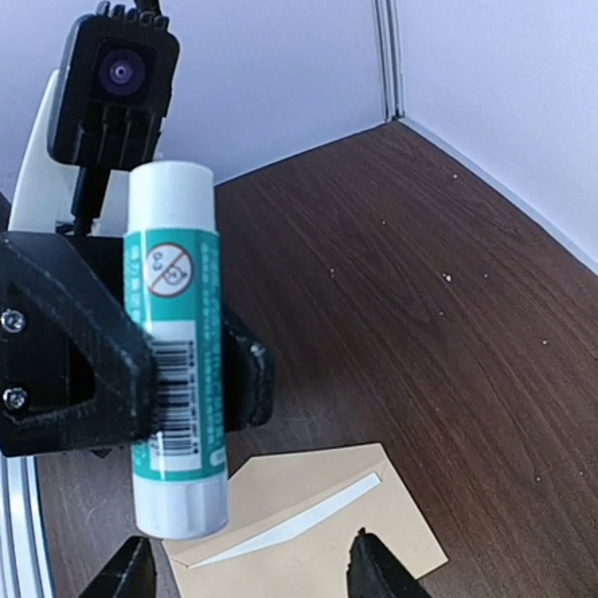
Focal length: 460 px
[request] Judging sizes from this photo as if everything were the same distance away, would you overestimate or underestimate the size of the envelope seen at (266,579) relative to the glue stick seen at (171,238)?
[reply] Underestimate.
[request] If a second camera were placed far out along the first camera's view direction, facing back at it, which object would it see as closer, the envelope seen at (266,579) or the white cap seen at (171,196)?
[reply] The envelope.
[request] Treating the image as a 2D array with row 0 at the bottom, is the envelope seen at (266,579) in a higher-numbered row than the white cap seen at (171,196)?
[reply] No.
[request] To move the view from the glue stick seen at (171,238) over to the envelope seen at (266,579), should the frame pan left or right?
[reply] Right.
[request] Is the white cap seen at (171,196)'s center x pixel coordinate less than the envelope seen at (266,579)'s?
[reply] Yes.
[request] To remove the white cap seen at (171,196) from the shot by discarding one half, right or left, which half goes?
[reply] Left.
